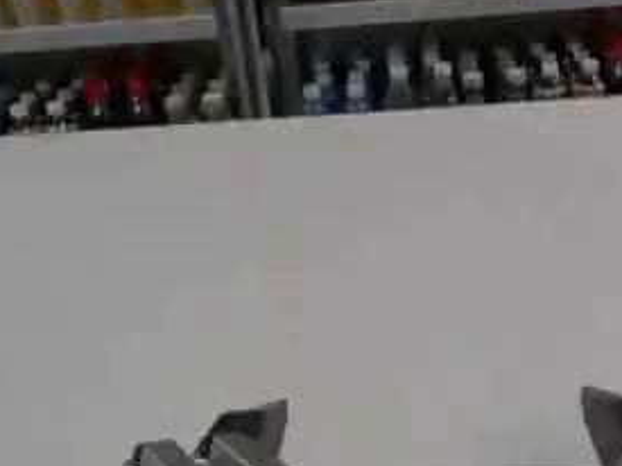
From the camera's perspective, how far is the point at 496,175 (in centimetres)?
53.9

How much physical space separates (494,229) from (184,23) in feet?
3.283

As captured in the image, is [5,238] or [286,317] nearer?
[286,317]

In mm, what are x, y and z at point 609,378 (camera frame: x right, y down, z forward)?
(142, 69, 338)

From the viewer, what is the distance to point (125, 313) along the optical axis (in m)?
0.442

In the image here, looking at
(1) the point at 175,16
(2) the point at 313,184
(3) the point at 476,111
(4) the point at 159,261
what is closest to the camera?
(4) the point at 159,261

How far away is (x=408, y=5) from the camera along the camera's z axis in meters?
1.295

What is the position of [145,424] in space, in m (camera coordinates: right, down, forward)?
(-0.075, 0.089, 0.358)

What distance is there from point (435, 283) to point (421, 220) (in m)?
0.077

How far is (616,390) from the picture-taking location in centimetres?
33.1

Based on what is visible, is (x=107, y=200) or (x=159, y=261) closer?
(x=159, y=261)

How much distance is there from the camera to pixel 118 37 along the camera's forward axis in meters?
1.377

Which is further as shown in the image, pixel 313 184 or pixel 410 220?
pixel 313 184

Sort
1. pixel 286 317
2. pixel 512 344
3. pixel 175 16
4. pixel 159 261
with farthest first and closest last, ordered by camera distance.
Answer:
1. pixel 175 16
2. pixel 159 261
3. pixel 286 317
4. pixel 512 344

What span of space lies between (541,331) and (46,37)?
122.0 cm

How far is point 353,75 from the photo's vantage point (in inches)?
57.20

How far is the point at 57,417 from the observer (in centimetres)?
37.0

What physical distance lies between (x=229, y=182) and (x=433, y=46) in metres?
1.012

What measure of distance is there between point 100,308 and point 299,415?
15.8 cm

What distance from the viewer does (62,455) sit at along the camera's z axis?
1.141 ft

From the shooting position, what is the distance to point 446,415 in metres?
0.335

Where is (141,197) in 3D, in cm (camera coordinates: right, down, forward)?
(-12.1, -2.5, 57.4)

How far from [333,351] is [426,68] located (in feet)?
3.563
